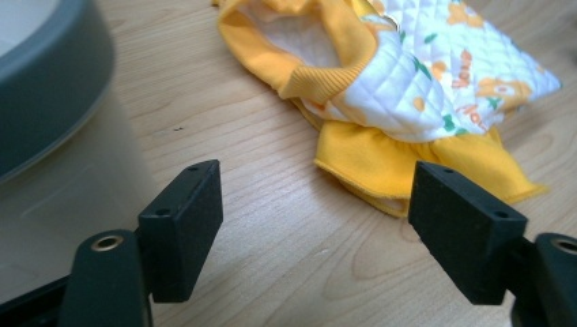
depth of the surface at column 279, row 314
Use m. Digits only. 0.114
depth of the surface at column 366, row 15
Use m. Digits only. 0.165
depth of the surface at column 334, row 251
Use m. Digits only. 0.129
